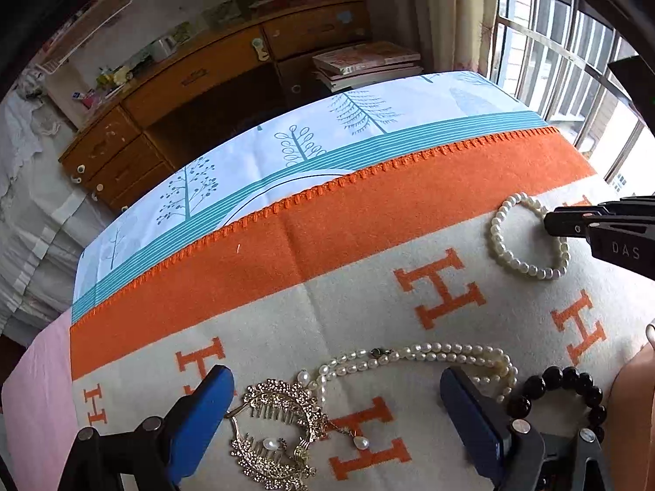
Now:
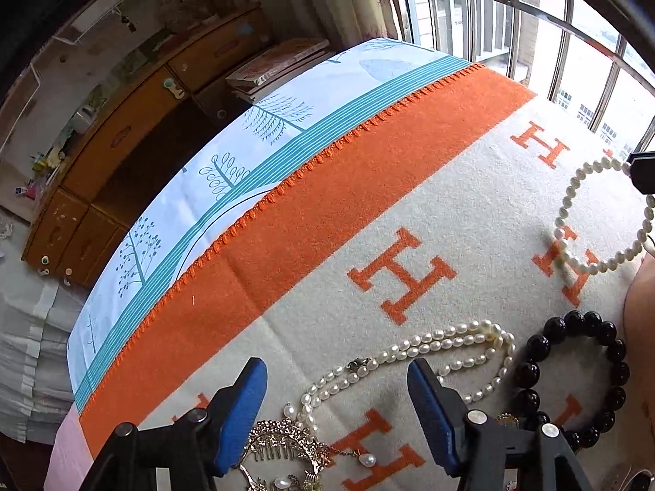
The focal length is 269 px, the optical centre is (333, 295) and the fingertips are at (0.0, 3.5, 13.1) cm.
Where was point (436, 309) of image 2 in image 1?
[460, 326]
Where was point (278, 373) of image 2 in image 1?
[303, 341]
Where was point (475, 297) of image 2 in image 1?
[494, 328]
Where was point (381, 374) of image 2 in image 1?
[398, 367]
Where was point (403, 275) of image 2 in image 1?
[441, 288]
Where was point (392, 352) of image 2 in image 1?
[414, 351]
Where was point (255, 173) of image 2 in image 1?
[330, 154]
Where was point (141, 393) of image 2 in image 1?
[151, 320]
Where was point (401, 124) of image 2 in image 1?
[474, 159]
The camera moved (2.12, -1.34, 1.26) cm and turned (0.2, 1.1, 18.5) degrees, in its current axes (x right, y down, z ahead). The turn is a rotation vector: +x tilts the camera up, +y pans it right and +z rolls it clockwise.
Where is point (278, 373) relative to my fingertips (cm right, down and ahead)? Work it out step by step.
In image 1: (303, 341)
Lens distortion: small
With the camera's turn undone = (303, 341) rotated by (-0.2, -1.1, -18.5) degrees = (314, 350)
Parallax in x = 314 - 278 = 36 px
Pixels from centre = 314 - 333 = -19 px
Depth = (focal length * move right - pixels from centre * move ahead) / parallax = (269 * 2.12 - (-19) * 1.26) / 36 = (570.28 - (-23.94)) / 36 = 594.22 / 36 = 16.5 cm
Right of the camera ≈ -3.6 cm
Down from the camera ≈ 5.0 cm
From the fingertips = (right, down, depth) - fingertips = (-3.6, 5.0, 16.5) - (0.0, 3.5, 13.1) = (-3.6, 1.5, 3.4) cm
Would closing now pinch that exact spot? no
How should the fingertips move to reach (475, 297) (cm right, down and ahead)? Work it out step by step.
In image 1: (494, 328)
Lens distortion: too large to triangulate
Estimated depth ≈ 13.7 cm
Right of the camera ≈ 8.0 cm
Down from the camera ≈ 0.1 cm
From the fingertips = (right, down, depth) - fingertips = (8.0, 0.1, 13.7) - (0.0, 3.5, 13.1) = (8.0, -3.4, 0.6) cm
Would closing now pinch that exact spot? no
